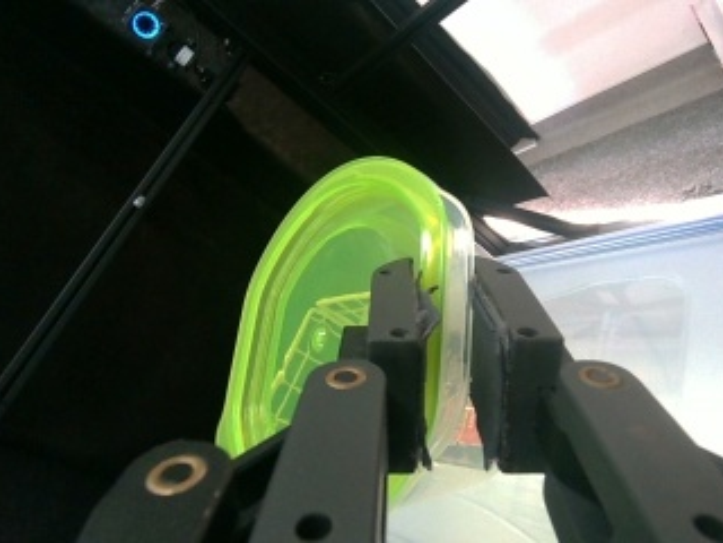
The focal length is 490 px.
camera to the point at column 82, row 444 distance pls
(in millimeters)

Depth: 1058 mm.

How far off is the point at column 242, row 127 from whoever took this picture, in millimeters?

Around 1326 mm.

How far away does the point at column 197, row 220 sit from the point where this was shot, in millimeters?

1244 mm from the camera.

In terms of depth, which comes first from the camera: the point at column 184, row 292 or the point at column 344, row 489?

Closer: the point at column 344, row 489

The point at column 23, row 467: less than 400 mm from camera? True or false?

False

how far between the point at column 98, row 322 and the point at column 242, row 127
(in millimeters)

Close to 596 mm.

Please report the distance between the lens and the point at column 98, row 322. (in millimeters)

1094 mm from the camera.

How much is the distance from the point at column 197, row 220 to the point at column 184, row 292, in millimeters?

About 181 mm apart.

